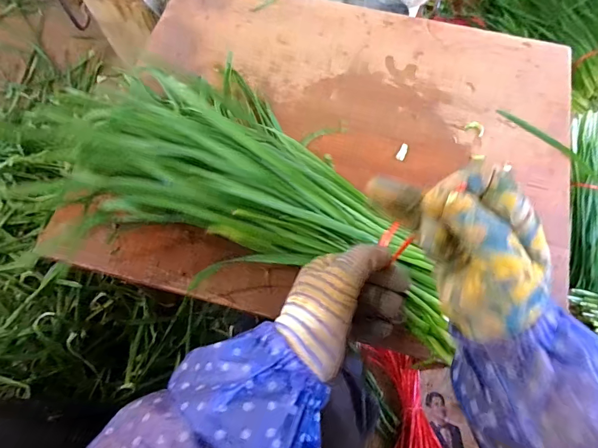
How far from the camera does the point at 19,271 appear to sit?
0.622m

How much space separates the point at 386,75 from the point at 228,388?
0.459 meters

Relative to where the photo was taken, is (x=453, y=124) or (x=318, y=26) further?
(x=318, y=26)

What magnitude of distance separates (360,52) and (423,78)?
0.310 feet

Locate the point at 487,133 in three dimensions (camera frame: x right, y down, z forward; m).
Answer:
(0.241, -0.116, 0.519)

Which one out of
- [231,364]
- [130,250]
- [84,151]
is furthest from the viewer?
[130,250]

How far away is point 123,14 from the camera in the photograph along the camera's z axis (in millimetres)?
728

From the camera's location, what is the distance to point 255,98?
1.735ft

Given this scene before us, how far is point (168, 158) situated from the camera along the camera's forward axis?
34.8 cm

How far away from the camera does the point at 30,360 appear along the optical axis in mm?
606

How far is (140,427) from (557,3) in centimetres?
119.3

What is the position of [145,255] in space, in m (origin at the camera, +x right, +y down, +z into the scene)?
(-0.172, 0.035, 0.456)

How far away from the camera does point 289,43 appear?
0.574 m

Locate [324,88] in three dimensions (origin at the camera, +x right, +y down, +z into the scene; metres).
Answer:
(0.034, -0.182, 0.546)

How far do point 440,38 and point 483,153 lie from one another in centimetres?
19.1

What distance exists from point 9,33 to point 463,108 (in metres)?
1.192

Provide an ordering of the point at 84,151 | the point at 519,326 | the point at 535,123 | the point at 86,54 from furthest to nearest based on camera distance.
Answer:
1. the point at 86,54
2. the point at 535,123
3. the point at 84,151
4. the point at 519,326

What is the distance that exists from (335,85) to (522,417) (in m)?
0.441

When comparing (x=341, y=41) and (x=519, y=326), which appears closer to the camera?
(x=519, y=326)

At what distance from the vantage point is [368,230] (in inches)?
14.19

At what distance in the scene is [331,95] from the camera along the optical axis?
0.542 metres

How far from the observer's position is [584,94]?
0.901 m
